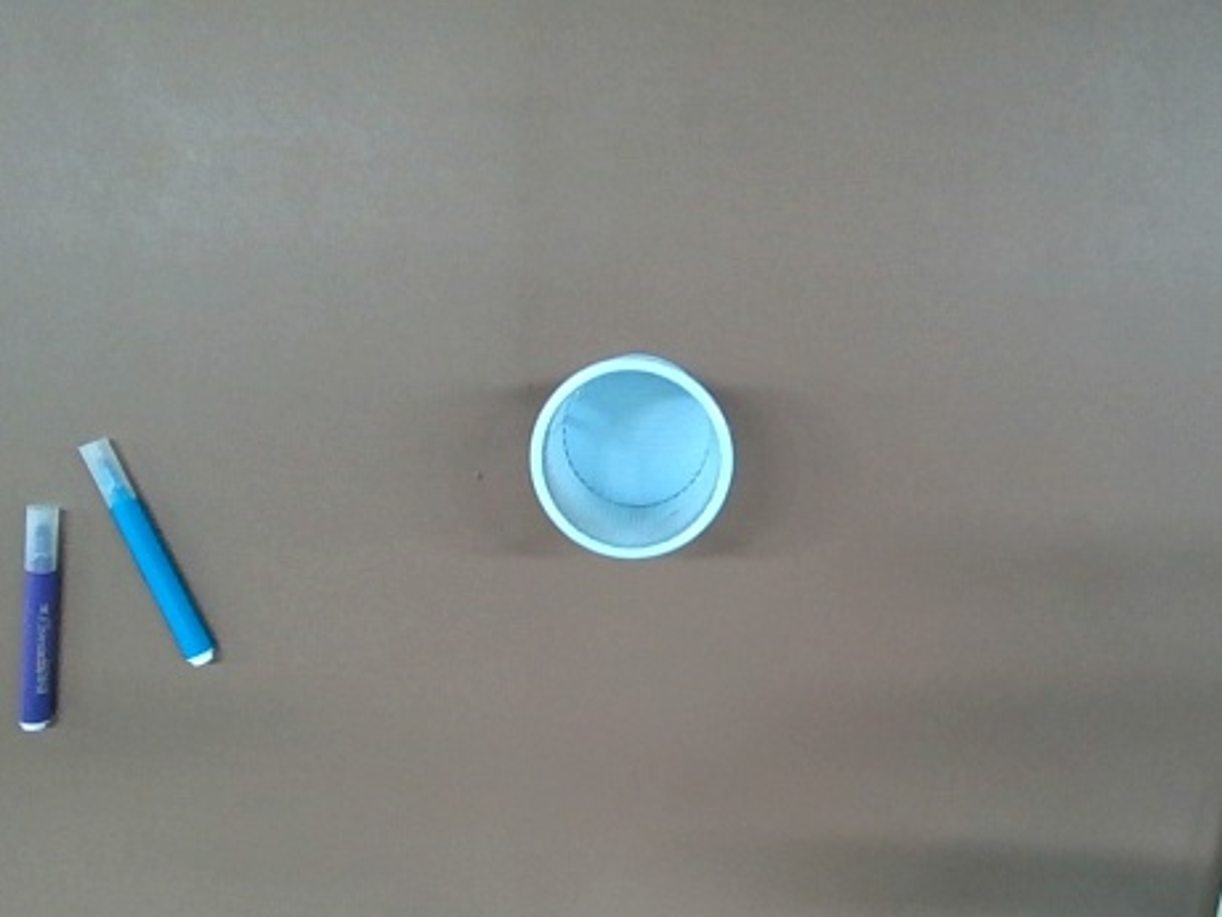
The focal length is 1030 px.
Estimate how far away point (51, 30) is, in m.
0.50
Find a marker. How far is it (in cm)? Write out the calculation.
Location: (126, 509)
Edges: (93, 443), (205, 663)
Size in pixels = sqrt((205 - 93)**2 + (663 - 443)**2) = 247 px
True size ~ 13.3 cm
Depth = focal length * true size / size in pixels = 1030 * 13.3 / 247 = 55.5 cm
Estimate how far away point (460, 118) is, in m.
0.51
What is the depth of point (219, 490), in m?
0.56
